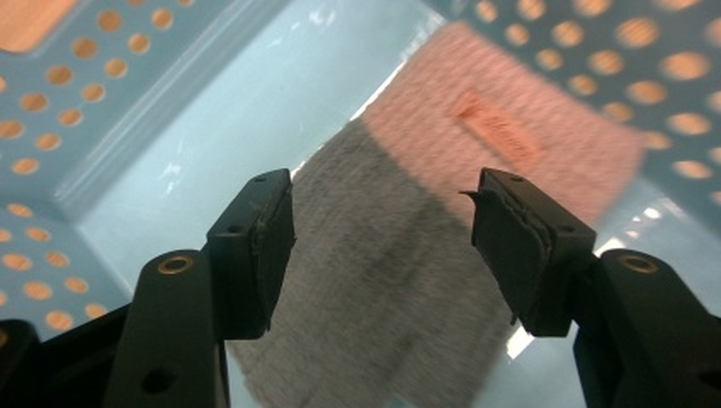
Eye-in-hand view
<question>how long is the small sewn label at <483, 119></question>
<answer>42 millimeters end to end.</answer>
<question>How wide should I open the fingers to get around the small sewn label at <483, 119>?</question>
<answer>I'd put it at 14 millimeters.</answer>
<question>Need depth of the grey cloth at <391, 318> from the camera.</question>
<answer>Its depth is about 156 millimeters.</answer>
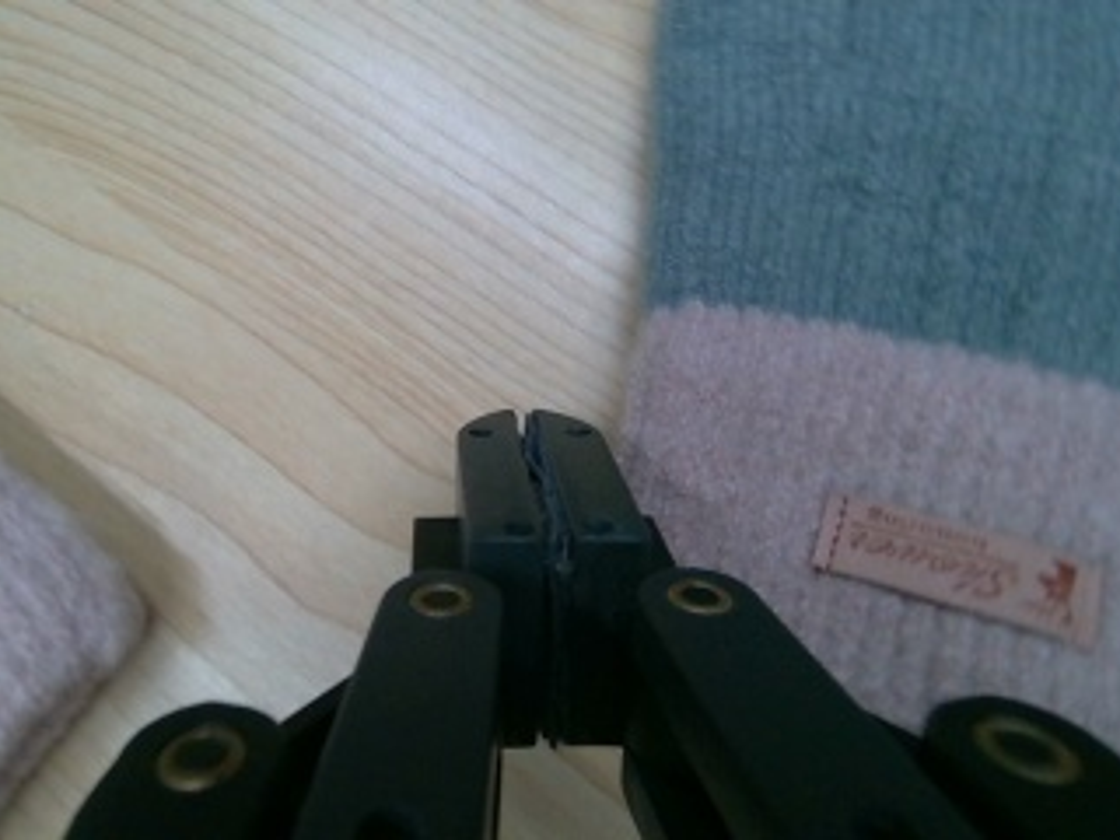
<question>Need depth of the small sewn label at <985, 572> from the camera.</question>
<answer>Its depth is about 92 millimeters.</answer>
